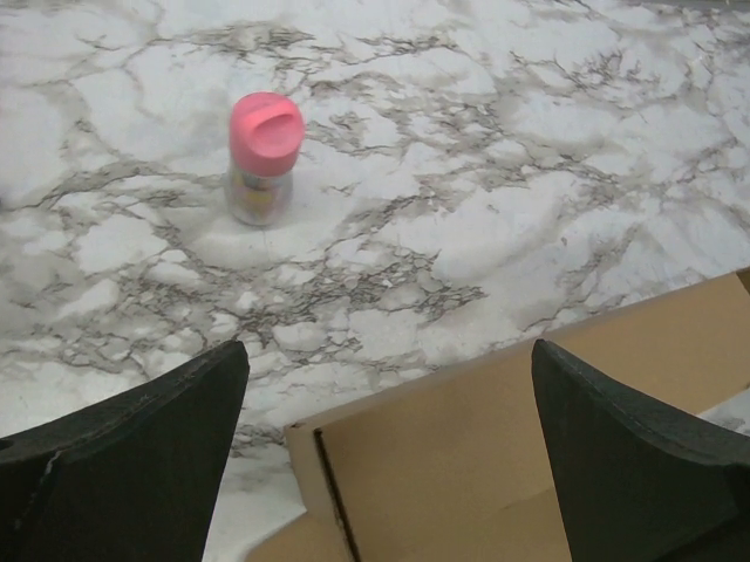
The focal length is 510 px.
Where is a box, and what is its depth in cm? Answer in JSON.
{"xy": [420, 461], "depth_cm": 21.2}
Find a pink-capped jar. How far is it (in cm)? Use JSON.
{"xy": [267, 122], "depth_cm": 28.5}
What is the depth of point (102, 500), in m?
0.079
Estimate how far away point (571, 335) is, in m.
0.260
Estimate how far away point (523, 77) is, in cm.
52.2
